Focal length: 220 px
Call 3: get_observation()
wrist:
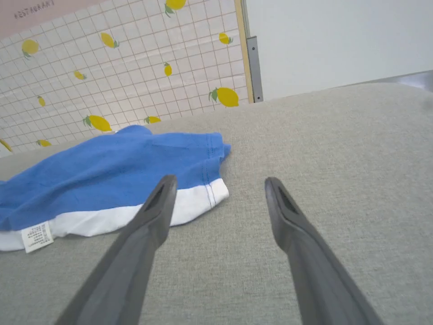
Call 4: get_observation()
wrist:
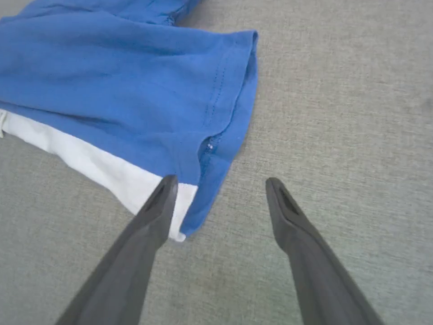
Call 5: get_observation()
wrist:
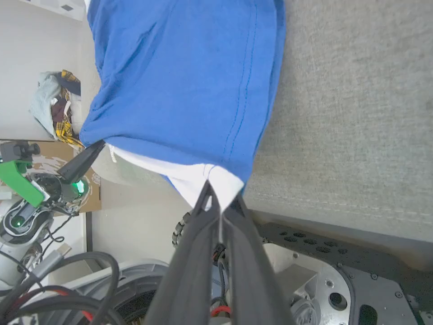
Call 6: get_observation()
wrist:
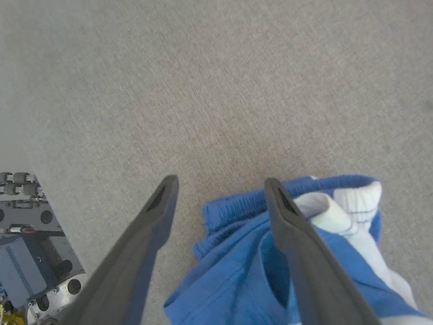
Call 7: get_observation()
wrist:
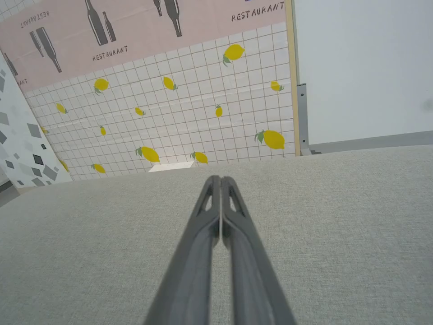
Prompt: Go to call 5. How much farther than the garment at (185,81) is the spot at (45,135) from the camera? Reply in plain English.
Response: by 1.467 metres

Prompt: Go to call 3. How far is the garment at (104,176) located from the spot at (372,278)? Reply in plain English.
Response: 0.254 metres

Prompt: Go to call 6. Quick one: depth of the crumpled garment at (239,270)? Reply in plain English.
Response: It's roughly 0.116 metres from the lens.

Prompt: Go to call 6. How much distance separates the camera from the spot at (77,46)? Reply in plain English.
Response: The camera is 0.196 metres from the spot at (77,46).

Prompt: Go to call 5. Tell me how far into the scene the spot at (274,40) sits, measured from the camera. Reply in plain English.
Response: The spot at (274,40) sits about 0.143 metres away.

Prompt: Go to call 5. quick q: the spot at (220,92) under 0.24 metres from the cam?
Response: yep

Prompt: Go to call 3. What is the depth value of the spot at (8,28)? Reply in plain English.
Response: 0.766 metres from the camera.

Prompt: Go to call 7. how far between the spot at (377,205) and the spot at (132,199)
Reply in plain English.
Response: Best guess: 0.369 metres.

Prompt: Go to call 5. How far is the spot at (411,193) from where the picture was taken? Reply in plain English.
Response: 0.107 metres or so.

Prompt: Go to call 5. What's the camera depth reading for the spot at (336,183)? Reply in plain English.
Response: About 0.132 metres.

